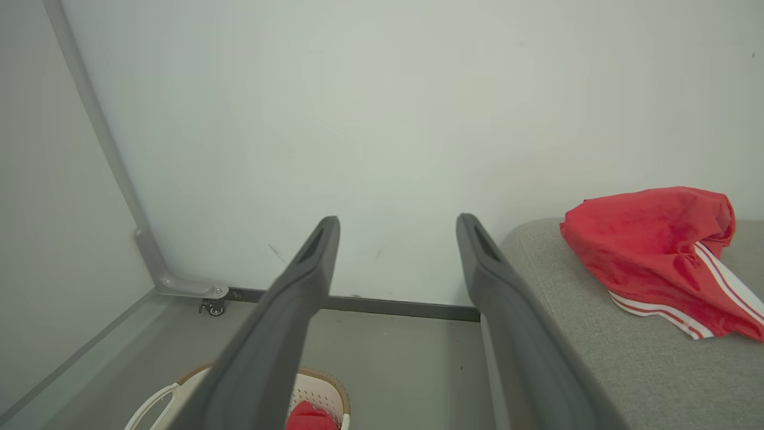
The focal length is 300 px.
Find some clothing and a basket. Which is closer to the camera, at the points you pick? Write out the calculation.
Clothing: pixel (648, 236), depth ~ 29.9 cm
Basket: pixel (319, 389), depth ~ 48.4 cm
Compare the depths: 29.9 < 48.4
Closer to the camera: clothing
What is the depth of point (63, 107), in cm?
56.3
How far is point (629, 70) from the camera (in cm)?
43.6
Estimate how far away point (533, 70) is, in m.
0.46
